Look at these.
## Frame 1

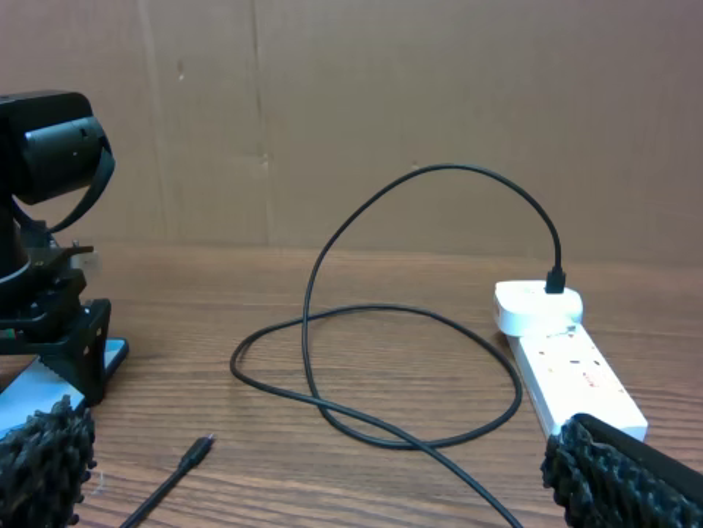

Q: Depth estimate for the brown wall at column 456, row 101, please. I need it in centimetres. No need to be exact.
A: 55
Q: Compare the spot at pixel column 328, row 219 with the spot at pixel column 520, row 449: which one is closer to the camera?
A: spot at pixel column 520, row 449
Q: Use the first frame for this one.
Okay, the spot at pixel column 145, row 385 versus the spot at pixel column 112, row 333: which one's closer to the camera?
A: spot at pixel column 145, row 385
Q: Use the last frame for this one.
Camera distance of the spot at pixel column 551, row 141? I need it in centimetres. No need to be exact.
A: 56
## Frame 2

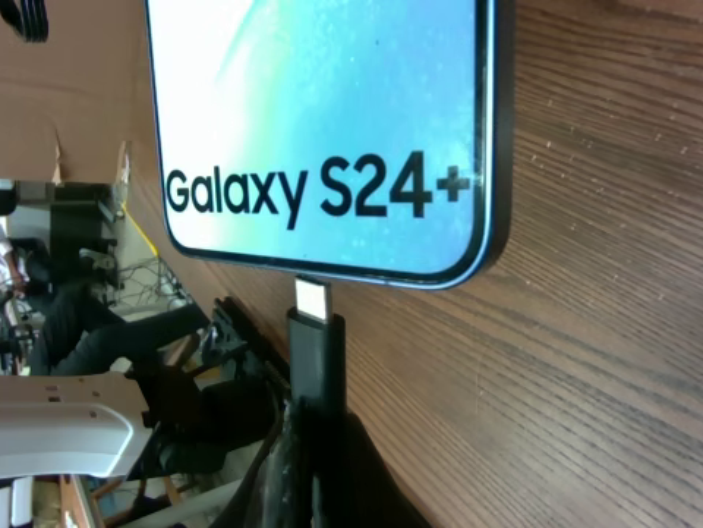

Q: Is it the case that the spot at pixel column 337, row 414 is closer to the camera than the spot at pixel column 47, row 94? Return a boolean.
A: True
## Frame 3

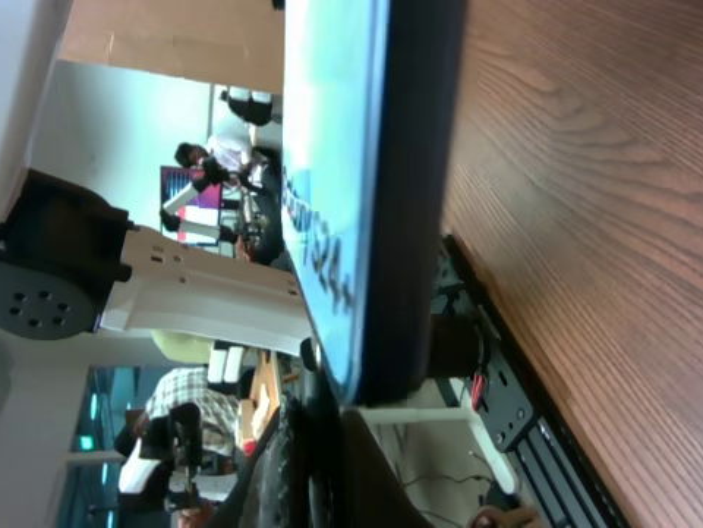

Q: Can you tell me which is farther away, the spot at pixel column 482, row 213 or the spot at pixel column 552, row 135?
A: spot at pixel column 482, row 213
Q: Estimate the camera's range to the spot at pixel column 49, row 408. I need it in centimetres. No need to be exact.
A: 449
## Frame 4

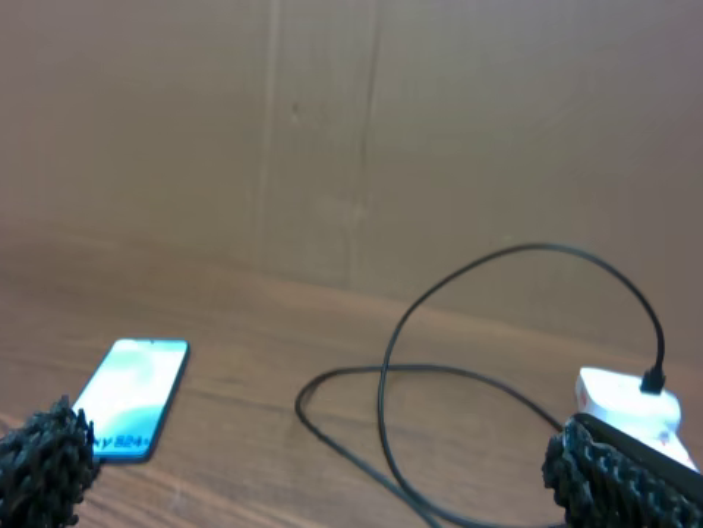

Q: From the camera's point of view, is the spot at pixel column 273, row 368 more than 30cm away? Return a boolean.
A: True
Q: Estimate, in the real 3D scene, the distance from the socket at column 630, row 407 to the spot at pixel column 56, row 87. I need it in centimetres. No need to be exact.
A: 84
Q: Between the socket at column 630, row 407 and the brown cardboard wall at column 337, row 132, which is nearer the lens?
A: socket
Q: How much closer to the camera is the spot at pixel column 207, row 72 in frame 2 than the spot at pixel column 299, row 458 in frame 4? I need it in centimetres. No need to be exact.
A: 27
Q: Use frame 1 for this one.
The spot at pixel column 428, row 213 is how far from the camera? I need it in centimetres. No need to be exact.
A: 61
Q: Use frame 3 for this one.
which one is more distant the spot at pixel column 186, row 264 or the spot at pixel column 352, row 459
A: spot at pixel column 186, row 264
